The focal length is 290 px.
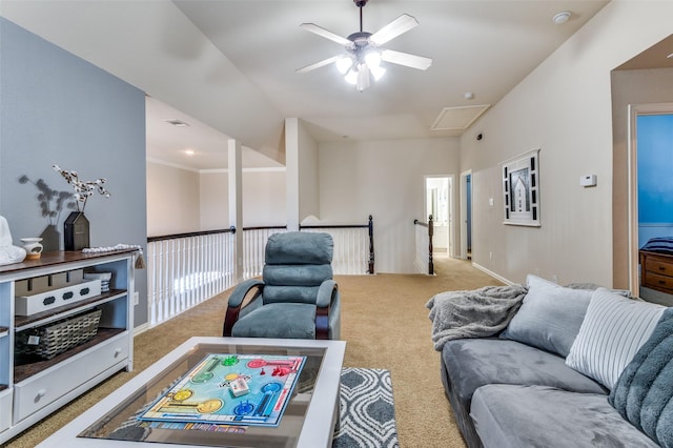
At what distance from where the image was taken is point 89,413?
106 cm

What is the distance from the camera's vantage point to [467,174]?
6.46 meters

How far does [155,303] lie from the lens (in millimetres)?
3189

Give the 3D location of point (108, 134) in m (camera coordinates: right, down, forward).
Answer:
(-1.95, -0.77, 2.47)

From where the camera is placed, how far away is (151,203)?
6863 millimetres

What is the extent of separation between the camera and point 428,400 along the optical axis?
71.7 inches

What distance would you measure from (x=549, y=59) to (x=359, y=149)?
4177mm

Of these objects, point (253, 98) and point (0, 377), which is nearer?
point (0, 377)

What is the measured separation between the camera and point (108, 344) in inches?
79.5

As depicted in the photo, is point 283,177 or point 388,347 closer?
point 388,347

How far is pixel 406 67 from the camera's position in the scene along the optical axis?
11.6 feet

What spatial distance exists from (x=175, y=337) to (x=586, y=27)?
16.4 feet

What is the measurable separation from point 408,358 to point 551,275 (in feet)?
7.79

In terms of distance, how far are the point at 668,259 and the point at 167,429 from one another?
413cm

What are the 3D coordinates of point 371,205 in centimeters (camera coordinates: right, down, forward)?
(86, -45, 709)

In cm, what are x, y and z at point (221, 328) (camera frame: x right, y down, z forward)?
(-120, 109, 302)

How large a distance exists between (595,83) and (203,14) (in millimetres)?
3719

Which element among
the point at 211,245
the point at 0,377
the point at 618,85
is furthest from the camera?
the point at 211,245

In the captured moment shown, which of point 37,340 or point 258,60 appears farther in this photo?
point 258,60

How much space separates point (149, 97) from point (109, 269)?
1687 mm

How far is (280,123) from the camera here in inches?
213

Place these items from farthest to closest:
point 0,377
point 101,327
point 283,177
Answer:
point 283,177 > point 101,327 > point 0,377

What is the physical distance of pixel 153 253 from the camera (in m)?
3.28
